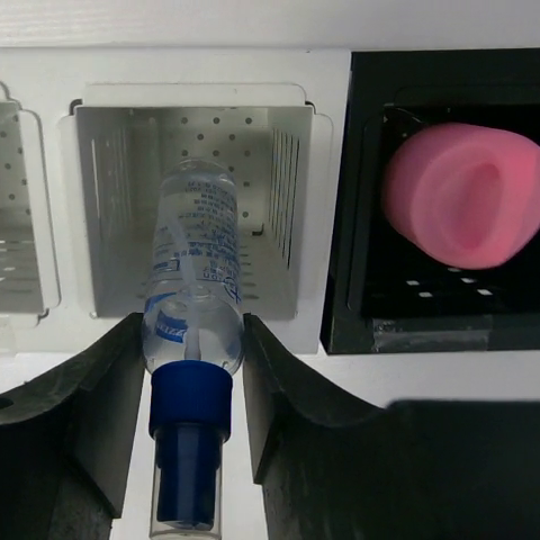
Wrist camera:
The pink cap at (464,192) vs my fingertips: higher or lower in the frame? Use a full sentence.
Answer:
In the frame, the pink cap at (464,192) appears higher than the fingertips.
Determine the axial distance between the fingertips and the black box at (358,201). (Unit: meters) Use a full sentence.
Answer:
In the pointing direction, the distance still to close between the jaws and the black box at (358,201) is 0.03 meters.
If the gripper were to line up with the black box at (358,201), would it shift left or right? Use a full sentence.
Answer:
To center on the black box at (358,201), the arm must translate right.
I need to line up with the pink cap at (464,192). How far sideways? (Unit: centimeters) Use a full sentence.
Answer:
The horizontal offset in the image from the tool tip to the pink cap at (464,192) is 8 centimeters right.
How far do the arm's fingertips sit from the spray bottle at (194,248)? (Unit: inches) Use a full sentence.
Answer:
From the end effector fingertips to the spray bottle at (194,248) it is 1 inch.
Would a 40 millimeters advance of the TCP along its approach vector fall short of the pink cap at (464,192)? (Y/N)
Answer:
N
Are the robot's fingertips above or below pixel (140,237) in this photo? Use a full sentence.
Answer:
In the photo, the robot's fingertips are below pixel (140,237).
